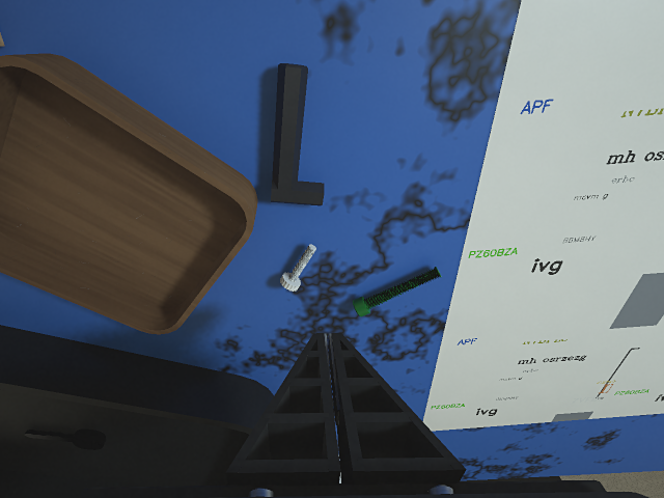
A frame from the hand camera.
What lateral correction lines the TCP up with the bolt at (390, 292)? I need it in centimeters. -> 4 centimeters to the right
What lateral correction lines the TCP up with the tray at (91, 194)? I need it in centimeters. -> 9 centimeters to the left
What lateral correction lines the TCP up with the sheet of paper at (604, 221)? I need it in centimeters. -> 13 centimeters to the right
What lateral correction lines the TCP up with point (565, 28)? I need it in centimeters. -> 8 centimeters to the right
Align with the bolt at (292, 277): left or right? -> left
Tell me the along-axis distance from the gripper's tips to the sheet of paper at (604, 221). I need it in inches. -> around 2 inches
